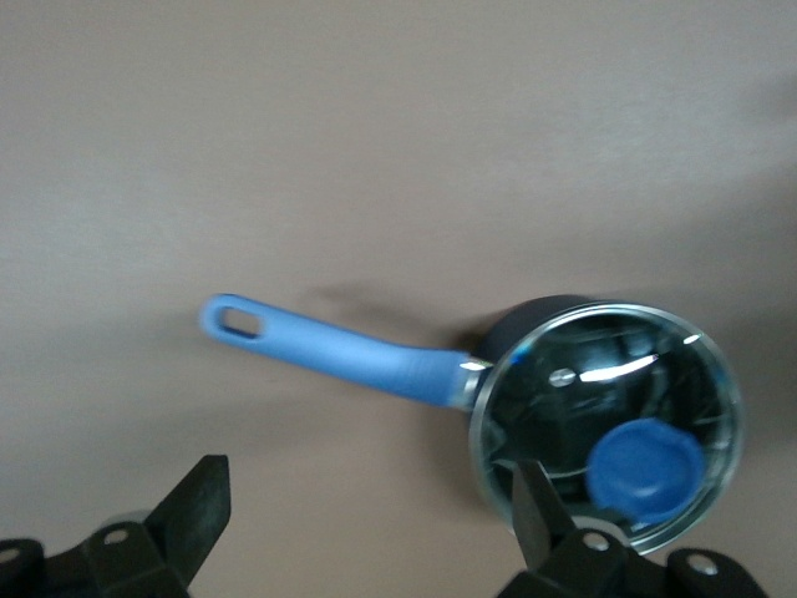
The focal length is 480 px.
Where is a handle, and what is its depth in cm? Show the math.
Pixel: (432, 376)
Endpoints: (200, 316), (471, 384)
Span in pixels = sqrt((471 - 200)^2 + (384 - 316)^2) = 279 px
Physical span: about 16.9 cm
Distance = focal length * physical span / span in pixels = 480 * 16.9 / 279 = 29.1 cm
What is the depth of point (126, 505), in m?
0.396
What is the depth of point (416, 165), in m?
0.361
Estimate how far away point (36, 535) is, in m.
0.398
